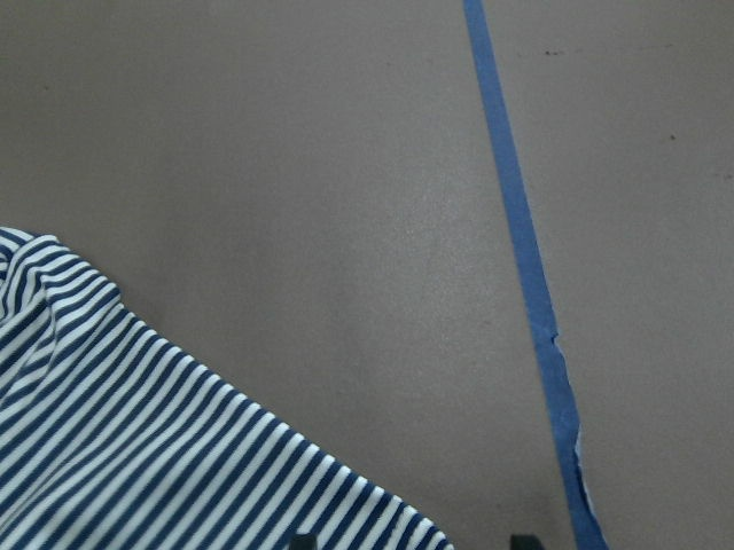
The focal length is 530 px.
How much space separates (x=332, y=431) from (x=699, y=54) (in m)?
0.26

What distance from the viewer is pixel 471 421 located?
0.596 ft

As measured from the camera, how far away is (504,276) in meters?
0.21

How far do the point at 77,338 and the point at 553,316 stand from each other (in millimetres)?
173

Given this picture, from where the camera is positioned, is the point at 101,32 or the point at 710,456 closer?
the point at 710,456

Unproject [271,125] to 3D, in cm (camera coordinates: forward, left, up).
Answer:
(24.7, 4.5, 6.9)

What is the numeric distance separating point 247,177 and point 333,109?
54 mm

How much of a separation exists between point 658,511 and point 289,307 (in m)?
0.14

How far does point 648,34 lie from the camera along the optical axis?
27.0cm

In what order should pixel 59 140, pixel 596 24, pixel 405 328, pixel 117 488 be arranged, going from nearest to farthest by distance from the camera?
pixel 117 488, pixel 405 328, pixel 59 140, pixel 596 24

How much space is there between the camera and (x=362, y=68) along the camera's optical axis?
263mm

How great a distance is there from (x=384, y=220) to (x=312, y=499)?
11.0 centimetres

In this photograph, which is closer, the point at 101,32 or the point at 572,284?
the point at 572,284

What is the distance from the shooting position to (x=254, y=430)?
176 millimetres

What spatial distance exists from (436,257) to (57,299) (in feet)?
0.47

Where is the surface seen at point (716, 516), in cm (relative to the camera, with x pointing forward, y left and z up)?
(16.6, -11.0, -7.7)

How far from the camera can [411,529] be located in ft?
0.53

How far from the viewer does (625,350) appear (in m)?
0.19

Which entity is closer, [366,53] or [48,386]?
[48,386]

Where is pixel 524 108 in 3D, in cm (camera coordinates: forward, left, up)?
(24.8, -7.3, 7.7)

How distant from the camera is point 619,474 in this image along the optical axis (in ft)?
0.57

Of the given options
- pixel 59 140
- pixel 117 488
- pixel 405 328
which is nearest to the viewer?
pixel 117 488

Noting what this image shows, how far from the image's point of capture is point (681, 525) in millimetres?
165
